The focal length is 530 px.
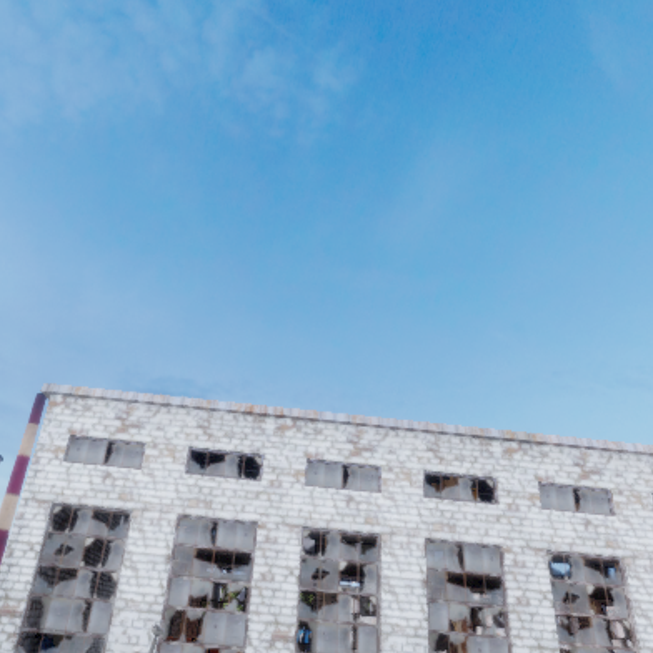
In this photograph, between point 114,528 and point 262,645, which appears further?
point 114,528

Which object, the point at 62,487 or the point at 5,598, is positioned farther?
the point at 62,487

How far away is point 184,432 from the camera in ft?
64.6

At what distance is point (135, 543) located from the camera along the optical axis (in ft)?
56.9

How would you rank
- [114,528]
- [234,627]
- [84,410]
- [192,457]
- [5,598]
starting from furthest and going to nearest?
[234,627] → [114,528] → [192,457] → [84,410] → [5,598]

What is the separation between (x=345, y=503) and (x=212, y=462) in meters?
11.5

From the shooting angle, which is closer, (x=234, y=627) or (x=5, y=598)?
(x=5, y=598)

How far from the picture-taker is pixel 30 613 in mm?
18158

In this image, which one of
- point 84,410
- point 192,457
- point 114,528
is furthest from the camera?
point 114,528

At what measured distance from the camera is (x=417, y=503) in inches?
776

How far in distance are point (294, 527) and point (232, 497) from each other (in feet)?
8.17

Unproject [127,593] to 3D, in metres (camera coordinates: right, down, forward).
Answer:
(-6.72, 9.16, 16.49)

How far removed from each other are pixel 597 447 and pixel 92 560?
2421 cm

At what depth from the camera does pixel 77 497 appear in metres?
17.8

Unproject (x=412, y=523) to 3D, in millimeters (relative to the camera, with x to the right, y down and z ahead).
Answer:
(3081, 7489, 19286)

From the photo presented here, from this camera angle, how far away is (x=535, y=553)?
1945 centimetres

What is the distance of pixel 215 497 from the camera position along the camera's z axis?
61.1ft

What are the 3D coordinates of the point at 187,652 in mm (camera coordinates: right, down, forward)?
(-7362, 17442, 25829)

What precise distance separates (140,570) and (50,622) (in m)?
7.44

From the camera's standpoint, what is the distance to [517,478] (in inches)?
821

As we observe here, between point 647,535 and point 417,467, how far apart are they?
349 inches

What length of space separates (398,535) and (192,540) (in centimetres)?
2052

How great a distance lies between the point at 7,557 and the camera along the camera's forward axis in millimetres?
16443
